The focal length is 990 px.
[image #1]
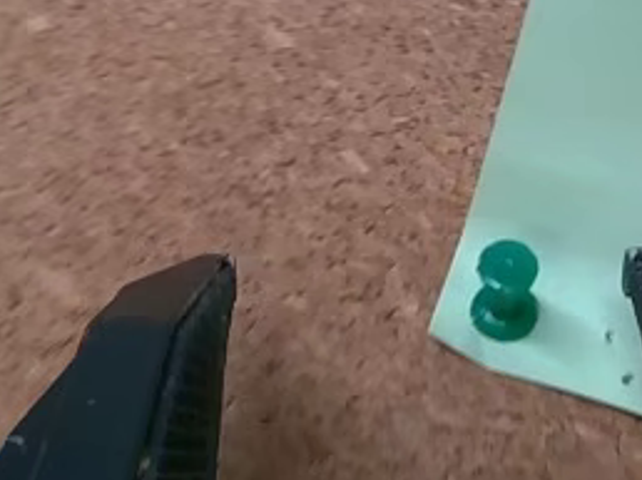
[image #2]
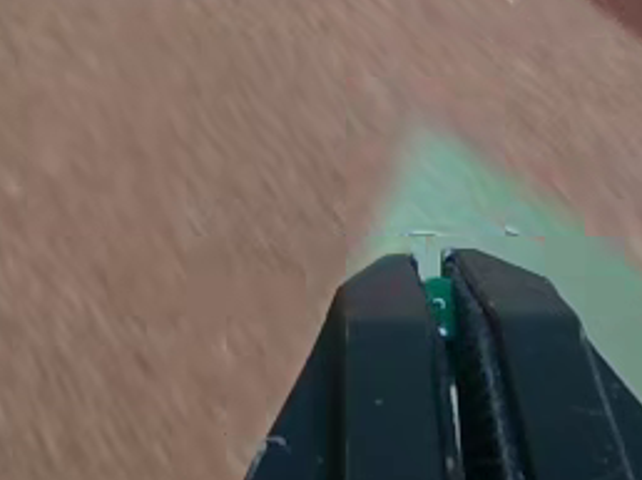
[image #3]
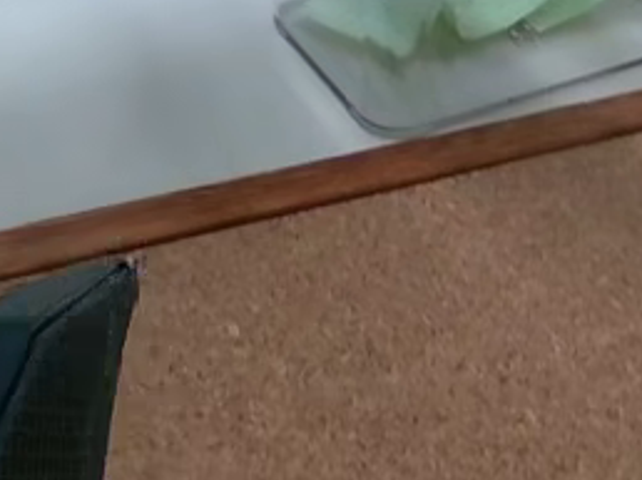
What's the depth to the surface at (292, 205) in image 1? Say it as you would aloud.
thirteen centimetres
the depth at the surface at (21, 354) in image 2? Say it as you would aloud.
seventeen centimetres
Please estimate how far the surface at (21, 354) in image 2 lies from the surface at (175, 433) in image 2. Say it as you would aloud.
three centimetres
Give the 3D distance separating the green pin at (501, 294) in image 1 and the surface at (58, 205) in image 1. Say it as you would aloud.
six centimetres
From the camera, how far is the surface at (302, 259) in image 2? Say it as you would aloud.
nineteen centimetres
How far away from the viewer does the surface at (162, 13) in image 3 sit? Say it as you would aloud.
thirty-eight centimetres
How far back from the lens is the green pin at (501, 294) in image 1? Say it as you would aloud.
eleven centimetres
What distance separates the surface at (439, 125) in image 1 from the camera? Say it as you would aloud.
thirteen centimetres
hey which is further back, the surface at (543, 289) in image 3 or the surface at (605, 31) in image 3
the surface at (605, 31) in image 3
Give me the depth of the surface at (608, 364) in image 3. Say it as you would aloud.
twenty-five centimetres
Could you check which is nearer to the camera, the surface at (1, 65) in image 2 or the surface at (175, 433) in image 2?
the surface at (175, 433) in image 2
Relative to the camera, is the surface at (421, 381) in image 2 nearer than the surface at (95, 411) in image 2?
yes
